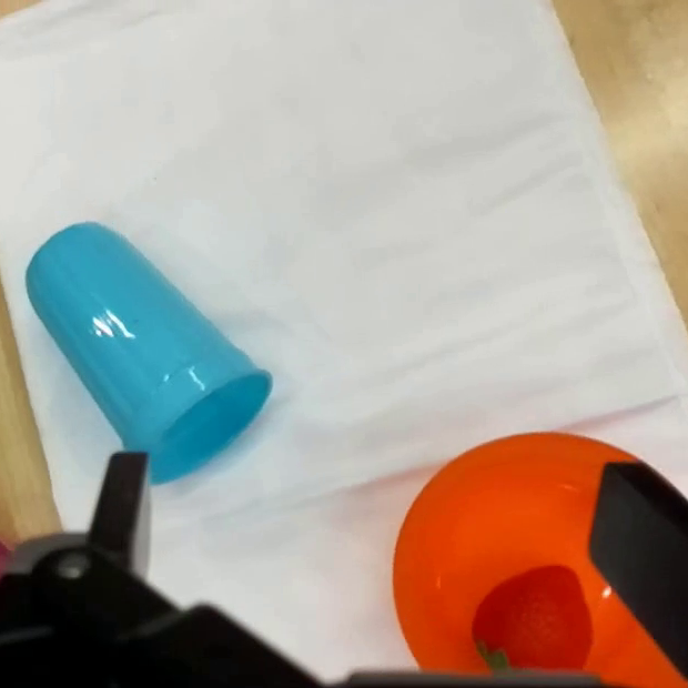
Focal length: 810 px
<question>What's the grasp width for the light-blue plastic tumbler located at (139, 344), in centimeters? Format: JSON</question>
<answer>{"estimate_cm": 6.2}</answer>
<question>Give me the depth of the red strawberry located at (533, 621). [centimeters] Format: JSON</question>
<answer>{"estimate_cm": 33.9}</answer>
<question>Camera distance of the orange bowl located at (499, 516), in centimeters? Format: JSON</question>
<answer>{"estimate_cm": 34.5}</answer>
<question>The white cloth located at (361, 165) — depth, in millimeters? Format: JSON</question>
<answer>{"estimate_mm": 408}</answer>
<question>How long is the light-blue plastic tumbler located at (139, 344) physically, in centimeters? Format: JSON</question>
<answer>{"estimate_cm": 13.2}</answer>
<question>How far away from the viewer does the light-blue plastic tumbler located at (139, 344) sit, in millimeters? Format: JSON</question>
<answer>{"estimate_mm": 357}</answer>
